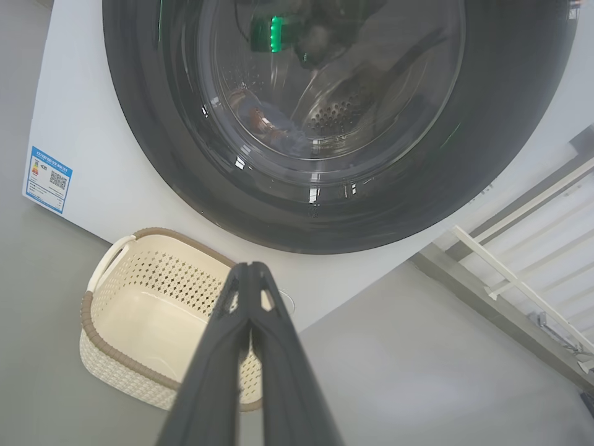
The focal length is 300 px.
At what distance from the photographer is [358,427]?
653mm

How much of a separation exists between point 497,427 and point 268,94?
130.9 centimetres

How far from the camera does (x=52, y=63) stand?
35.4 cm

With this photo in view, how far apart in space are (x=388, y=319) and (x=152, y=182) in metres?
0.895

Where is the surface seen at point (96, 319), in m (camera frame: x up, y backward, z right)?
(-0.154, -0.435, -0.317)

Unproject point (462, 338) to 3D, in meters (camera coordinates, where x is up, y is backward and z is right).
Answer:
(-0.504, -1.349, 0.719)

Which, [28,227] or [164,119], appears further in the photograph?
[28,227]

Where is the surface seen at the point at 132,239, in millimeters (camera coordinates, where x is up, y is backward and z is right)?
(-25, -424, -244)

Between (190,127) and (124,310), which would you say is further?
(124,310)

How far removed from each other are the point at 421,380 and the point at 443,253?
1033 millimetres

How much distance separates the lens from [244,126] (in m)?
0.408

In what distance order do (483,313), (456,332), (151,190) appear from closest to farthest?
(151,190) < (456,332) < (483,313)

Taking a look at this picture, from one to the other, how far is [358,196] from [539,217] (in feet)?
5.119

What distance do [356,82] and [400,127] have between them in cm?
8.0

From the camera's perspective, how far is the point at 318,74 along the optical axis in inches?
14.67

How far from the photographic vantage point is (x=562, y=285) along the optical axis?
1606 millimetres

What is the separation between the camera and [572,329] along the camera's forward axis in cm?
169.4

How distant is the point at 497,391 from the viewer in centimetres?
121.4

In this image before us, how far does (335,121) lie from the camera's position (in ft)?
1.334

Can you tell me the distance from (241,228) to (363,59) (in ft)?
0.871

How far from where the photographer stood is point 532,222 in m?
1.575

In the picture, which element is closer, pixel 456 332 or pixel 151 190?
pixel 151 190

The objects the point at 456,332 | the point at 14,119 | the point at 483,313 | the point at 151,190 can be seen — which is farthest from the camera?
the point at 483,313
